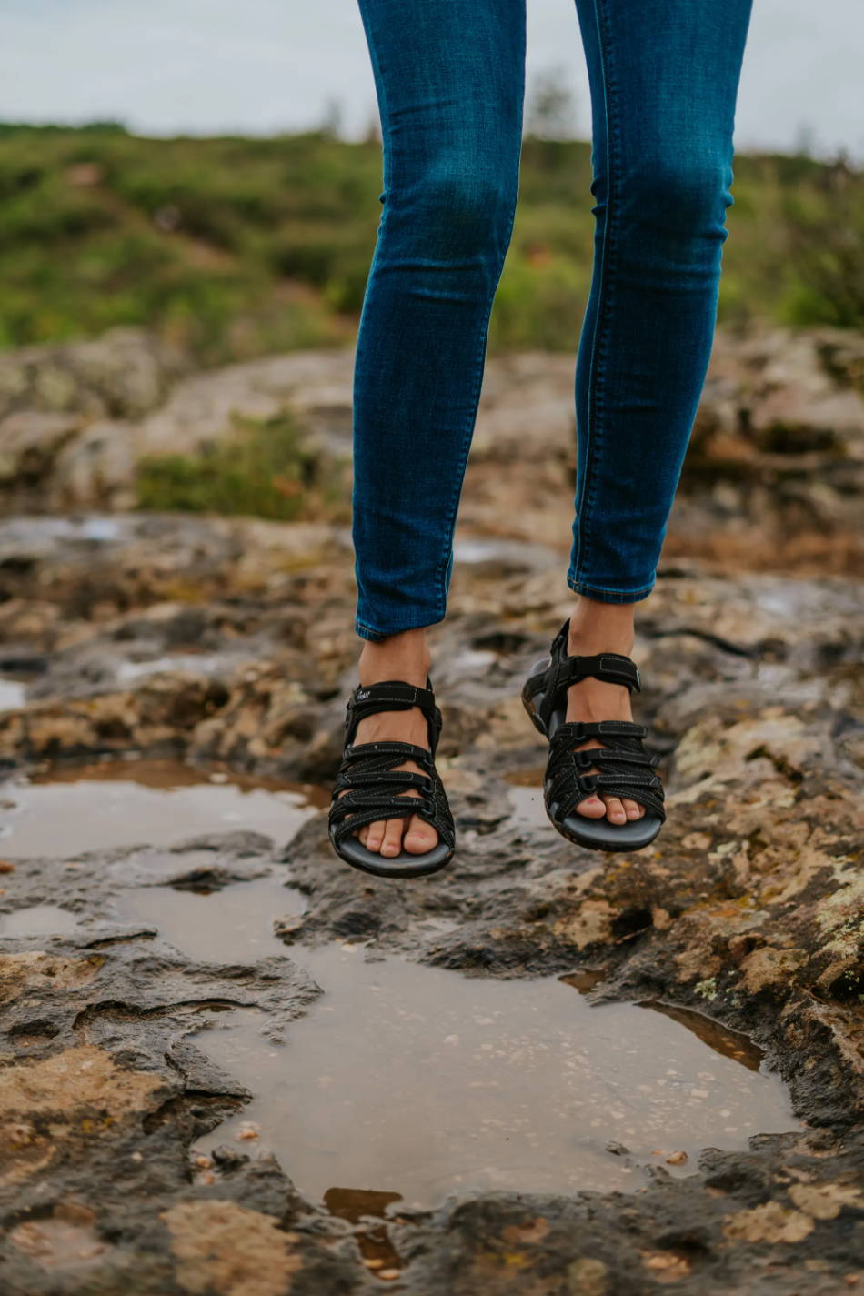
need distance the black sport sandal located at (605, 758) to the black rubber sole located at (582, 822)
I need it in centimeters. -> 6.2 cm.
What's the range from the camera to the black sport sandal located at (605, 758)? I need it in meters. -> 1.488 m.
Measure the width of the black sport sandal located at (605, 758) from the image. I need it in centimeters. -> 9.0 cm.
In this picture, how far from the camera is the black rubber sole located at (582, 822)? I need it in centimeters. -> 146.2 cm.
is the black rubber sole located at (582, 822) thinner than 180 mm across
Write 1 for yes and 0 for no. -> 1
